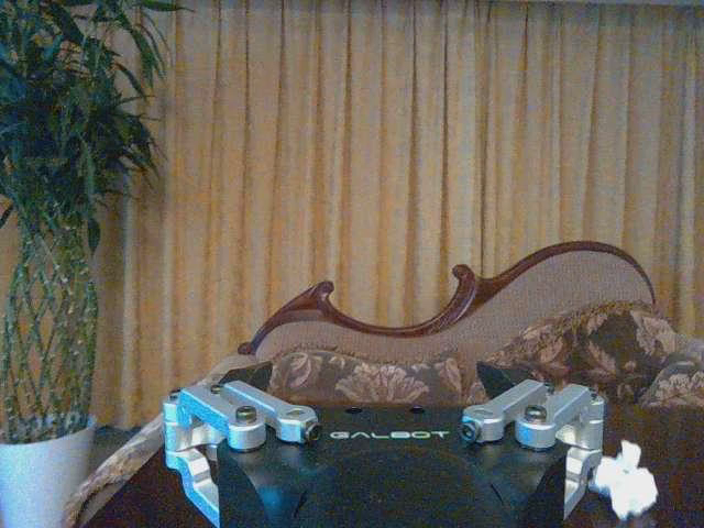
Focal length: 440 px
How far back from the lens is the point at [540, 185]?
90.9 in.
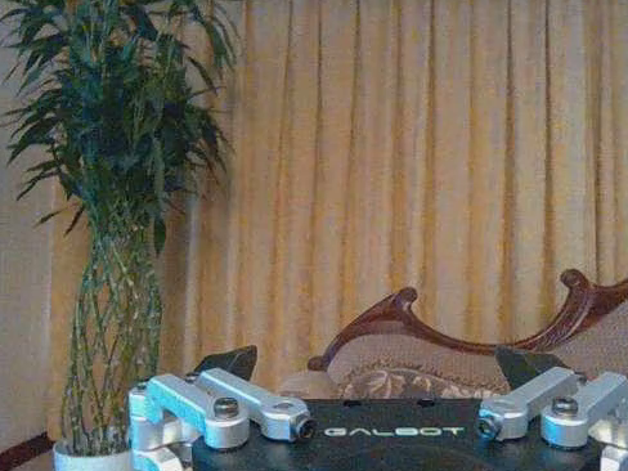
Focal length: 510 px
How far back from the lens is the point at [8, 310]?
94.5 in.
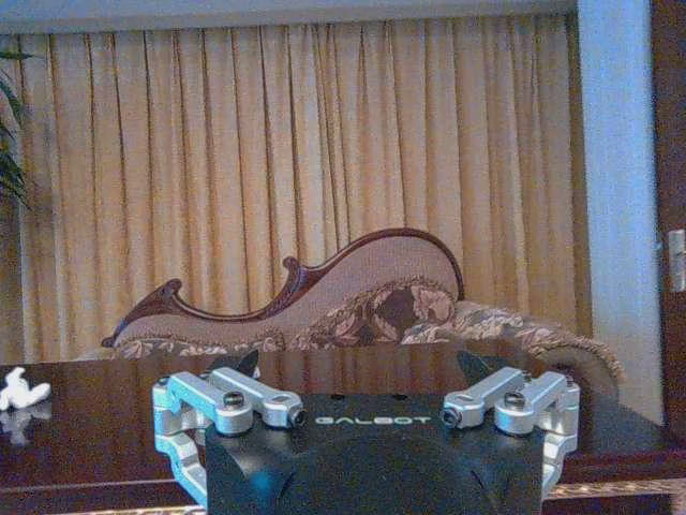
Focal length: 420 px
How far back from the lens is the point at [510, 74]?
99.7 in.
